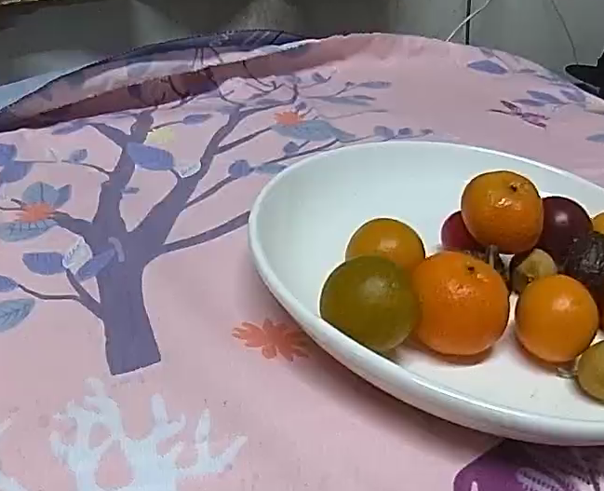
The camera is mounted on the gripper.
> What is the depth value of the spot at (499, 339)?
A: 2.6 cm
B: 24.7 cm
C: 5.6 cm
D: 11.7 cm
B
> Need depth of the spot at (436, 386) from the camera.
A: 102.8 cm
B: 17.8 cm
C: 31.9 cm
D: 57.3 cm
B
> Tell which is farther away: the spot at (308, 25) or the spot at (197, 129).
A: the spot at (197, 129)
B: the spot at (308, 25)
B
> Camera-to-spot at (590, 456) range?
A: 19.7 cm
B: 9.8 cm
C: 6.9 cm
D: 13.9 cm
A
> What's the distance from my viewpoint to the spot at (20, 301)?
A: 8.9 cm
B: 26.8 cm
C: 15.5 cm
B
